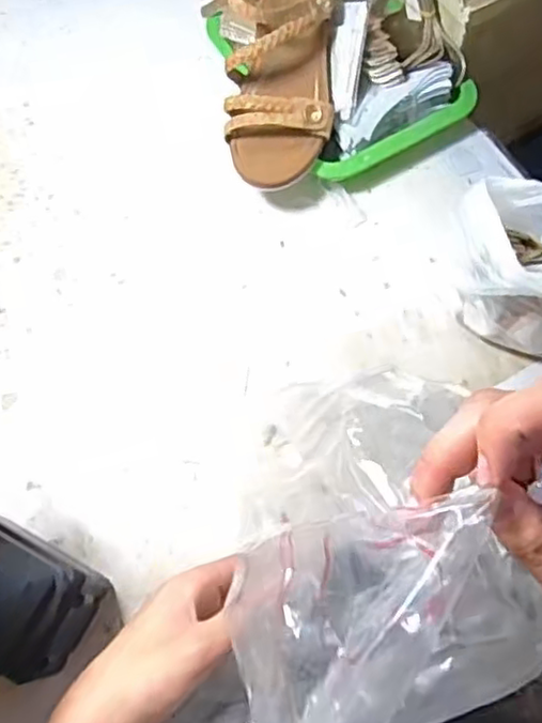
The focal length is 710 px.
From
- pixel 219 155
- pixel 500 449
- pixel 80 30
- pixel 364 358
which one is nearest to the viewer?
pixel 500 449

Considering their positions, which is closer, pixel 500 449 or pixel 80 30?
pixel 500 449

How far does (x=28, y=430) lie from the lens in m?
0.62

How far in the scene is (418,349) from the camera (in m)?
0.64

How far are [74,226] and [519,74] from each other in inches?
25.36

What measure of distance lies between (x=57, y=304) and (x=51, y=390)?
8.4cm

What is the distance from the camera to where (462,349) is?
0.63m

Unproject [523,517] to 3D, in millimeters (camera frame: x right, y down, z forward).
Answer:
(86, 52, 246)

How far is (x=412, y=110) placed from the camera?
0.68 m

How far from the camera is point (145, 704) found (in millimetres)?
381

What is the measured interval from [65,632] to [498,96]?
862 mm

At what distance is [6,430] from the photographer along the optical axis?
61.9 cm

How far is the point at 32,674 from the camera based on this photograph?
47.5 cm

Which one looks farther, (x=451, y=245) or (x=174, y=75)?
(x=174, y=75)

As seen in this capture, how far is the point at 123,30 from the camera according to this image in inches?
30.14

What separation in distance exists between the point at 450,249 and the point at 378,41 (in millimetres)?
211

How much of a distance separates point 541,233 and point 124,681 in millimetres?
459

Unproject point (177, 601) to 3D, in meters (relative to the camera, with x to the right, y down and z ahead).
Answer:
(-0.053, 0.136, 0.423)

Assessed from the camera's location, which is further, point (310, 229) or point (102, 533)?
point (310, 229)

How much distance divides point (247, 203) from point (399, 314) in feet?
0.61

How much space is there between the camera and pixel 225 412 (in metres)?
0.63

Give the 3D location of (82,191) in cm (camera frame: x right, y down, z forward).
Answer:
(-18.9, -17.2, 70.2)

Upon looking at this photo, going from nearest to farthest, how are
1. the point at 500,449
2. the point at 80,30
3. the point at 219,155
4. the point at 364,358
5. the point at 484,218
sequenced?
the point at 500,449, the point at 484,218, the point at 364,358, the point at 219,155, the point at 80,30
